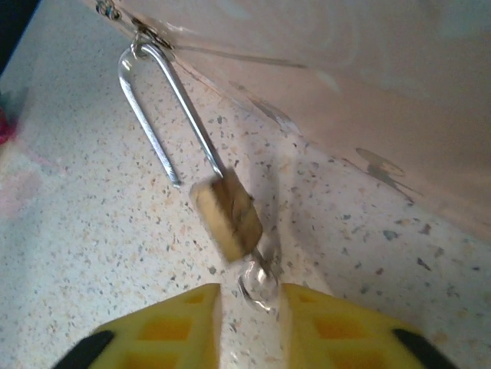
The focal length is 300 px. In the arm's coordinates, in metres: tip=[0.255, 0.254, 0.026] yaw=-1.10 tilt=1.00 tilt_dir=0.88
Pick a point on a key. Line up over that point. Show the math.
Key: at (258, 282)
Where the gripper would land: (277, 302)
Error right in the picture ~ -0.008 m
Error up in the picture ~ 0.007 m
Picture right, in the arm's axes = (cos(yaw), sin(yaw)) = (cos(-1.10), sin(-1.10)) = (0.454, -0.891)
Picture up, in the arm's axes = (-sin(yaw), cos(yaw)) = (0.891, 0.454)
Move = error right * picture right + error up * picture up = -0.008 * (0.454, -0.891) + 0.007 * (0.891, 0.454) = (0.003, 0.010) m
New position = tip + move = (0.255, 0.254) + (0.003, 0.010) = (0.258, 0.264) m
Distance to move = sqrt(0.003**2 + 0.010**2) = 0.010 m
Already lined up (within 0.02 m)? 0.010 < 0.02, so yes
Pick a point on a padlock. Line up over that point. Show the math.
Padlock: at (228, 214)
Where the gripper would land: (277, 302)
Error right in the picture ~ 0.000 m
Error up in the picture ~ 0.024 m
Picture right, in the arm's axes = (cos(yaw), sin(yaw)) = (cos(-1.10), sin(-1.10)) = (0.454, -0.891)
Picture up, in the arm's axes = (-sin(yaw), cos(yaw)) = (0.891, 0.454)
Move = error right * picture right + error up * picture up = 0.000 * (0.454, -0.891) + 0.024 * (0.891, 0.454) = (0.021, 0.011) m
New position = tip + move = (0.255, 0.254) + (0.021, 0.011) = (0.276, 0.265) m
Distance to move = sqrt(0.021**2 + 0.011**2) = 0.024 m
Already lined up (within 0.02 m)? 0.024 >= 0.02, so no
